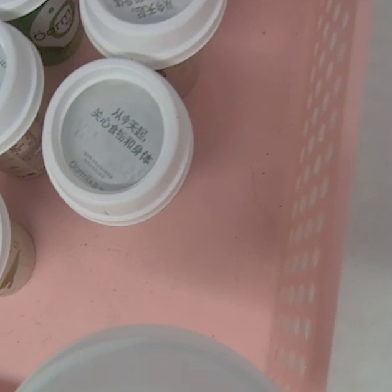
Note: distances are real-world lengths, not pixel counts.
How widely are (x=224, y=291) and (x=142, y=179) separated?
9.7 centimetres

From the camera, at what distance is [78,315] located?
0.802 ft

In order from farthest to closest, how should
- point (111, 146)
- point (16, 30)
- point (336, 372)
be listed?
point (336, 372), point (16, 30), point (111, 146)

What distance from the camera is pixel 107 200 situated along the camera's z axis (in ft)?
0.607

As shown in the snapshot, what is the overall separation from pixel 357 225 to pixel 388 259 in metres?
0.025

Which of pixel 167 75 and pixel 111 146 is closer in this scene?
pixel 111 146

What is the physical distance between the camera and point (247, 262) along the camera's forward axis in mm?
259

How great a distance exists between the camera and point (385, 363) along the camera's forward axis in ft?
0.835

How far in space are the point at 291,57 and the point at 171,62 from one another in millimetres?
104

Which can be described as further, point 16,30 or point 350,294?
point 350,294

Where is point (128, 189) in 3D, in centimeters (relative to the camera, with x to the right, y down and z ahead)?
(-3.1, -0.2, 18.7)

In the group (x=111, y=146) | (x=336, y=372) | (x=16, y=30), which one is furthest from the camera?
(x=336, y=372)

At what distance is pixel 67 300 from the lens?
24.6cm

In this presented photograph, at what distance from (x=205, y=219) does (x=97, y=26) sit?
11.8cm

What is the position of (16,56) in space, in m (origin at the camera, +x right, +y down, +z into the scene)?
(-0.087, -0.062, 0.198)

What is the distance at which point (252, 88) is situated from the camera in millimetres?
285

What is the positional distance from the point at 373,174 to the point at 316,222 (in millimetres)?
86

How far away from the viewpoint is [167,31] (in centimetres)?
20.4

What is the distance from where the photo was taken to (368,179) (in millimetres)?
278

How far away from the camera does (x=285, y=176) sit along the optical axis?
274mm

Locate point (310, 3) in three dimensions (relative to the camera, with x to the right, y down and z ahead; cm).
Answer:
(6.7, -11.0, 29.9)

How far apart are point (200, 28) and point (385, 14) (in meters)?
0.146

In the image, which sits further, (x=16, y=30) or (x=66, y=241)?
(x=66, y=241)
